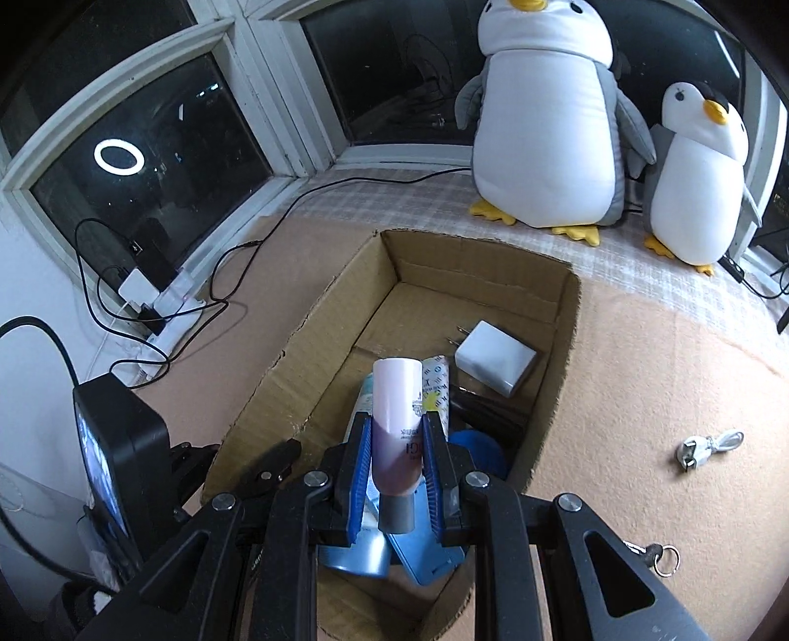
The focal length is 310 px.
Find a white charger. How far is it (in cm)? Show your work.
Pixel: (488, 354)
Opposite edges: (475, 378), (503, 332)
Apparent size = √((503 - 475)² + (378 - 332)²) = 54 px
Physical size ≈ 3.7 cm
Depth = focal length · physical size / apparent size = 310 · 3.7 / 54 = 21.2 cm
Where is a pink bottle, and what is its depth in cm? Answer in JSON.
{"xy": [395, 377], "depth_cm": 11.1}
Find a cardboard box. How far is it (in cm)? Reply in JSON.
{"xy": [407, 290], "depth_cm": 27.6}
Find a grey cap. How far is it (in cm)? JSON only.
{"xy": [395, 510], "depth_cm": 10.0}
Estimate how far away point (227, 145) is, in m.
0.39
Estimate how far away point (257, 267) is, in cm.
37.3
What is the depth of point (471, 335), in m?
0.21
